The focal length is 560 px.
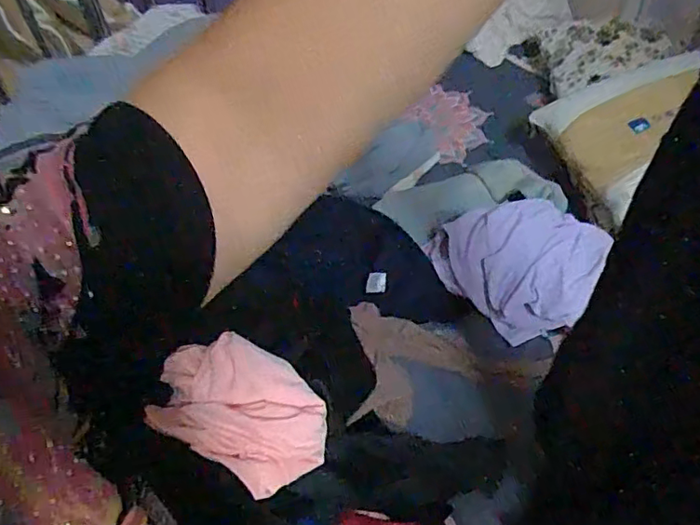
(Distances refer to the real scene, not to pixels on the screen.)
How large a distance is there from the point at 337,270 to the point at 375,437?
252mm

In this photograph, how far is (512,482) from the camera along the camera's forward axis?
0.693 meters

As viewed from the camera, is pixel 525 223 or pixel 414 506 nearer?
pixel 414 506

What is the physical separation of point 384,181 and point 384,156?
50 millimetres

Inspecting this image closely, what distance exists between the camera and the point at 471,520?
2.185 ft

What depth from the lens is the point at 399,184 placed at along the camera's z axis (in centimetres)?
106.9

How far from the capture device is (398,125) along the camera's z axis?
1.126 m

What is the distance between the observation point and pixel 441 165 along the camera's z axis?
113.2 cm

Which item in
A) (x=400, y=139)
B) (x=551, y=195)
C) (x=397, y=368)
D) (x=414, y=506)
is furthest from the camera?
(x=400, y=139)

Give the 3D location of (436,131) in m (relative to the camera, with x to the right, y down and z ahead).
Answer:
(0.179, -0.272, 1.172)

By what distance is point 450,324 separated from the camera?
2.813ft

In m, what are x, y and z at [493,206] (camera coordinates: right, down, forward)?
(0.232, -0.091, 0.910)

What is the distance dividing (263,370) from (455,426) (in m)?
0.283

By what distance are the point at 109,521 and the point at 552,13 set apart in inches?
58.20

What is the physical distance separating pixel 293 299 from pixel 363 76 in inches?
19.88

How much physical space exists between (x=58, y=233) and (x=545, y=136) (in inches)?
38.66

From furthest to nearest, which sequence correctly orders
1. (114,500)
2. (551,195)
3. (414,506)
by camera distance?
(551,195) > (414,506) > (114,500)

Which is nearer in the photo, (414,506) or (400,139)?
(414,506)

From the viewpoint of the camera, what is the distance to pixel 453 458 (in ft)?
2.369

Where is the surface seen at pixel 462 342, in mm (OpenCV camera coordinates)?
(167, 119, 841)

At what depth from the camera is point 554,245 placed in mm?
819

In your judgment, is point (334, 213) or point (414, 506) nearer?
point (414, 506)

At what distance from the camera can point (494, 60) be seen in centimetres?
139.0
